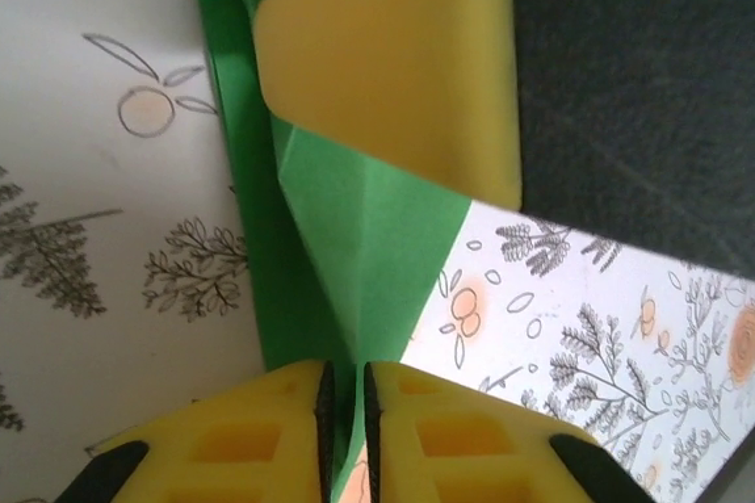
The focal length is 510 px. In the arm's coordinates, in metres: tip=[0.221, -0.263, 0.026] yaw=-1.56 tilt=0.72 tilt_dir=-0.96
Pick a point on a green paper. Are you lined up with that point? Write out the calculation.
Green paper: at (361, 235)
Spot straight below the gripper: (318, 366)
Error right in the picture ≈ 0.009 m
Error up in the picture ≈ 0.026 m
Picture right, in the arm's axes = (cos(yaw), sin(yaw)) = (cos(-1.56), sin(-1.56)) = (0.011, -1.000)
Picture up, in the arm's axes = (-sin(yaw), cos(yaw)) = (1.000, 0.011)
Move = error right × picture right + error up × picture up = 0.009 × (0.011, -1.000) + 0.026 × (1.000, 0.011) = (0.026, -0.009) m
Goal = tip + move = (0.221, -0.263) + (0.026, -0.009) = (0.247, -0.272) m
Length of the move = √(0.026² + (-0.009)²) = 0.028 m
Lined up (within 0.02 m)? 0.028 ≥ 0.02, so no
